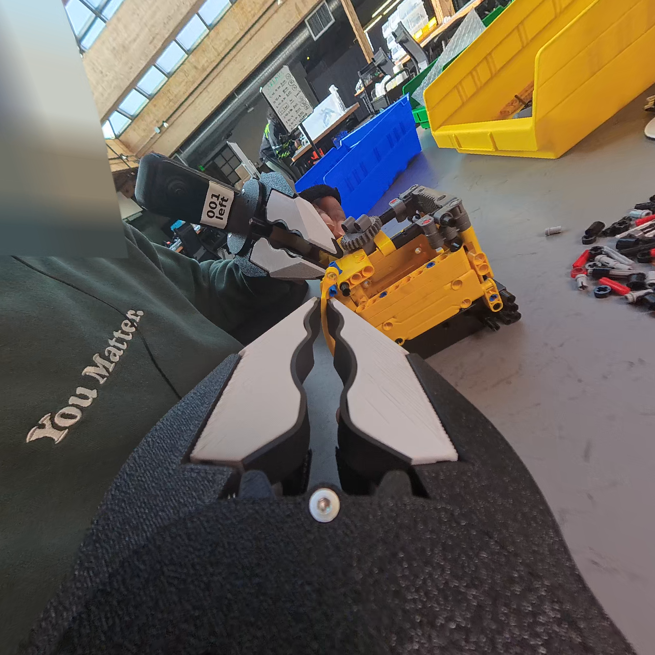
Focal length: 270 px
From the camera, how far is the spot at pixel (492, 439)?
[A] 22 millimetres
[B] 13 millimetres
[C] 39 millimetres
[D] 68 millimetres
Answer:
D
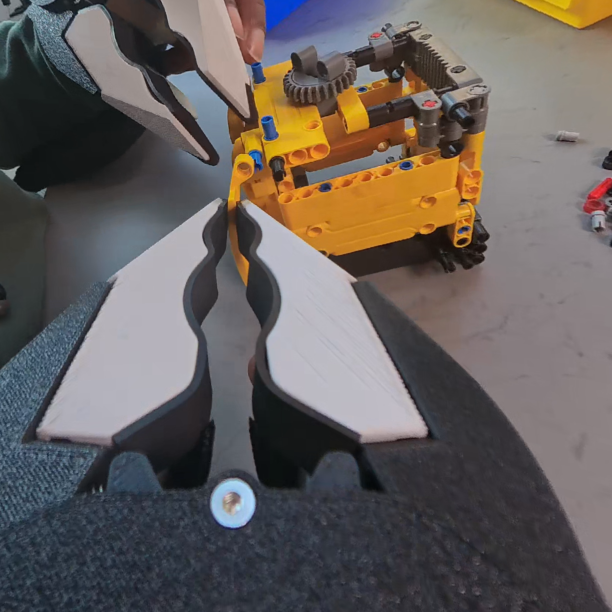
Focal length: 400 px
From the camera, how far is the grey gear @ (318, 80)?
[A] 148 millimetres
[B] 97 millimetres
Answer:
A
